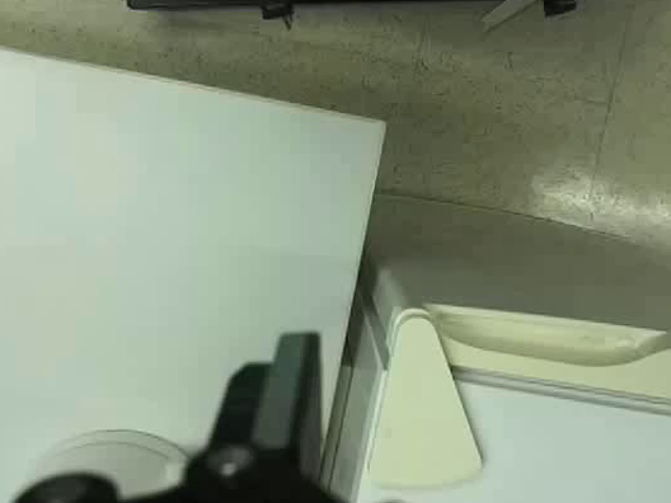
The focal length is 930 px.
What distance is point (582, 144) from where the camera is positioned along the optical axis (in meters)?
1.358

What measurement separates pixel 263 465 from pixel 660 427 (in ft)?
1.762

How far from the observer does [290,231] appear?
585mm

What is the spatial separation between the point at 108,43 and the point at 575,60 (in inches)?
25.94

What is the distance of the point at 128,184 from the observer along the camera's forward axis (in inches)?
22.80

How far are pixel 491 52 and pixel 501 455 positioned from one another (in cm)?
85.7

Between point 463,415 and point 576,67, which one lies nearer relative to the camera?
point 463,415

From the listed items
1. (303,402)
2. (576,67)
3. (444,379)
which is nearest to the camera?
(303,402)

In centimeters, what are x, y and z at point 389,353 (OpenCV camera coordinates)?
(3.5, 6.5, 59.2)

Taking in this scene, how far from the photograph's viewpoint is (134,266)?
0.586 meters

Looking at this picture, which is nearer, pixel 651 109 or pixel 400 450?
pixel 400 450

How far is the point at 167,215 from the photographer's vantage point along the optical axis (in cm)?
58.2

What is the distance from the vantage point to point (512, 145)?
1.356 metres

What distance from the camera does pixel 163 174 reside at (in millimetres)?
578

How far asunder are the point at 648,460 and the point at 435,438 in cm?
14.6

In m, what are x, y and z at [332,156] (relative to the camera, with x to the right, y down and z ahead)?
(-0.001, -0.058, 0.579)

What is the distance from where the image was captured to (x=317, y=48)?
1.326 meters

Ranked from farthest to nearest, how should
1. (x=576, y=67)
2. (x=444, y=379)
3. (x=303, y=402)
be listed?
1. (x=576, y=67)
2. (x=444, y=379)
3. (x=303, y=402)

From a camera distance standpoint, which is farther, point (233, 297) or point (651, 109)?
point (651, 109)

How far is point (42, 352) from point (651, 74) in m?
1.045

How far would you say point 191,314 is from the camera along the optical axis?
23.25 inches

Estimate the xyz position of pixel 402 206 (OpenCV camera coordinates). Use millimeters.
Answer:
(99, -66, 1363)

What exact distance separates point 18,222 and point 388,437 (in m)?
0.262
